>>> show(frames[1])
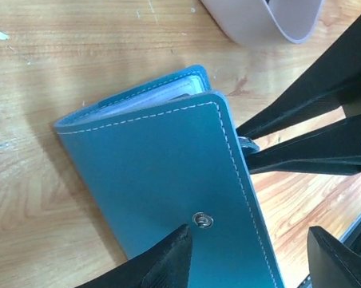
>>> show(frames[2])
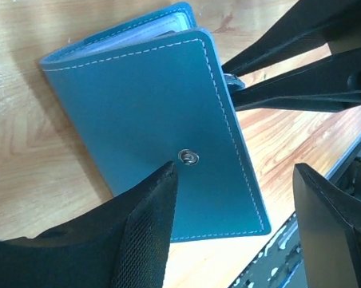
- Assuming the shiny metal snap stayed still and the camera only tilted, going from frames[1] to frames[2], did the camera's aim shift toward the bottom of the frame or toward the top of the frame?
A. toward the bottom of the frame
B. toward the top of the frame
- A
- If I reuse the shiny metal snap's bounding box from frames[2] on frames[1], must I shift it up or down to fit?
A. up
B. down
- B
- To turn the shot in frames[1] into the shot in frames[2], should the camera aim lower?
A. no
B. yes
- B
